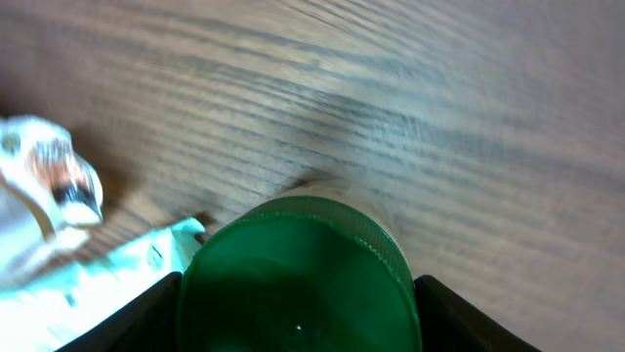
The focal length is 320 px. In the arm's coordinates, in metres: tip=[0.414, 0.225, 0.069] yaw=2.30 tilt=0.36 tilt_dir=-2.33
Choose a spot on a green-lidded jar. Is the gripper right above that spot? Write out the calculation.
Green-lidded jar: pixel (298, 279)
Going straight down, the gripper lands at: (309, 291)
Offset right in the image ~ -0.002 m
Offset up in the image ~ 0.013 m
Image right, in the arm's axes = (cos(yaw), sin(yaw)) = (cos(2.30), sin(2.30)) = (-0.666, 0.746)
Image up, in the arm's axes = (-sin(yaw), cos(yaw)) = (-0.746, -0.666)
Move = offset right * image right + offset up * image up = -0.002 * (-0.666, 0.746) + 0.013 * (-0.746, -0.666) = (-0.008, -0.010) m
Goal = tip + move = (0.414, 0.225) + (-0.008, -0.010) = (0.406, 0.215) m
Length of the move = sqrt((-0.008)**2 + (-0.010)**2) = 0.013 m
Lined up (within 0.02 m)? 0.013 < 0.02, so yes
